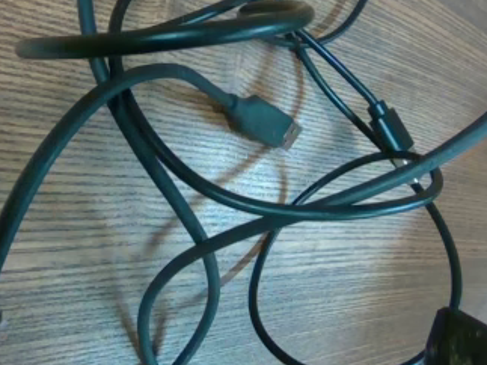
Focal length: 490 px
For this frame, decide whether the end effector is aligned with the small plug at x=258, y=121 to within 1 cm.
nope
If the hand keeps moving straight where it points, how far until the fingertips are level with the small plug at x=258, y=121?
~10.5 cm
